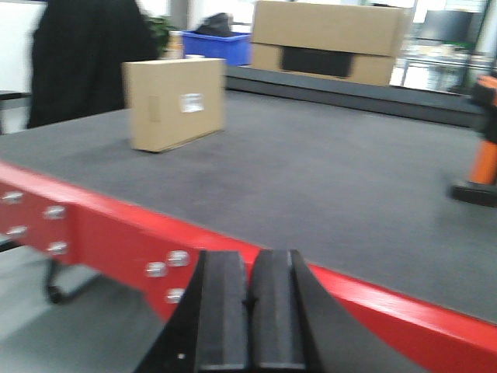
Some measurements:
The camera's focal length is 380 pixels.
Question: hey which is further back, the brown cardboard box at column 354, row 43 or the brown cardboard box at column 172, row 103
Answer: the brown cardboard box at column 354, row 43

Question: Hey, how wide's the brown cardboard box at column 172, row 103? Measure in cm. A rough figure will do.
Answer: 16 centimeters

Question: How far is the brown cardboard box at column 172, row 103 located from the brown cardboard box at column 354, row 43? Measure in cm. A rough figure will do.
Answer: 88 centimeters

